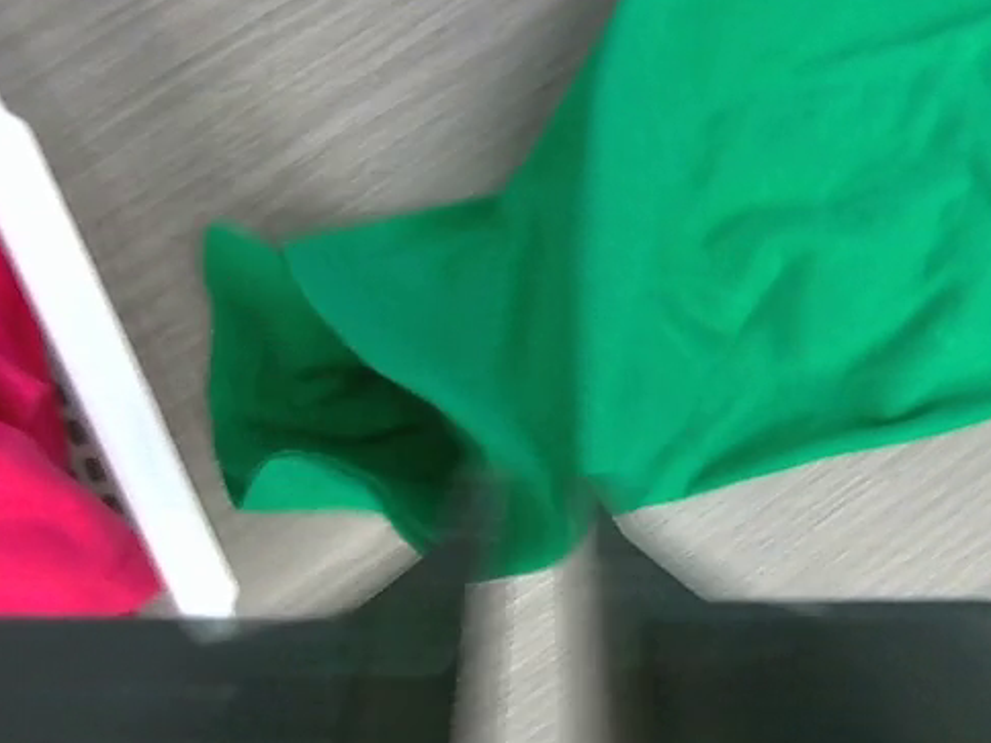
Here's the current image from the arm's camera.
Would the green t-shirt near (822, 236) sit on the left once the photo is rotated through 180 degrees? yes
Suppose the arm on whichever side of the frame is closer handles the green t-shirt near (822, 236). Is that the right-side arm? yes
